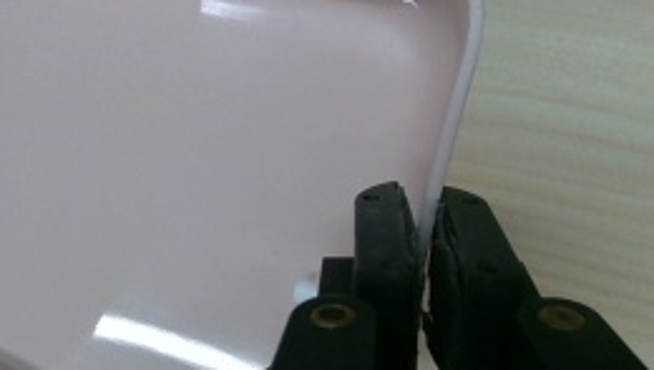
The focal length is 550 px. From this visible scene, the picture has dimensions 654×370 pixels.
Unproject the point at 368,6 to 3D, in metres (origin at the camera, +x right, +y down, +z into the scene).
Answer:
(0.015, -0.061, 0.187)

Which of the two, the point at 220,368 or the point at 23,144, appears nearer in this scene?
the point at 220,368

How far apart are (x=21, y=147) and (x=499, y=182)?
194 mm

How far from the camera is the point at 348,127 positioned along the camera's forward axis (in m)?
0.188

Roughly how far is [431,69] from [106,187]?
13.2 centimetres

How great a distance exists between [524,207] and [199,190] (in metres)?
0.124

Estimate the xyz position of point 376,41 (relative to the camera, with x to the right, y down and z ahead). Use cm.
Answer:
(1.7, -4.9, 18.6)

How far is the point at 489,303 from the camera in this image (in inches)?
2.99

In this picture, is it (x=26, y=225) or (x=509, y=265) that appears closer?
(x=509, y=265)

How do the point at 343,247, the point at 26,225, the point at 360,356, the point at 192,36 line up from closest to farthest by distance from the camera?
the point at 360,356
the point at 343,247
the point at 192,36
the point at 26,225

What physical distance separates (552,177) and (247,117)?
0.118 metres

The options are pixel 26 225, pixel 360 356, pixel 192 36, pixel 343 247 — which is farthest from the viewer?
pixel 26 225

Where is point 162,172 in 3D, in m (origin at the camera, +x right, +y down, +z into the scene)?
(-0.062, -0.005, 0.212)

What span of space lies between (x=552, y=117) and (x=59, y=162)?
19.6cm

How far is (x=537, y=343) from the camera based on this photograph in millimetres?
66

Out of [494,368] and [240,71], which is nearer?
[494,368]

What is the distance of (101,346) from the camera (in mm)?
217

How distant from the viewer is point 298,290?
0.193m

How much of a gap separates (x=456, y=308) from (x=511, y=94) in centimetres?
15.4

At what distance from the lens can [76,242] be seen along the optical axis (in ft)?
0.730

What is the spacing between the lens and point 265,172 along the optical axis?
0.199 m

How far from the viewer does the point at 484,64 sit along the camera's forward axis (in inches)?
8.53

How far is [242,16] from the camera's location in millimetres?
203
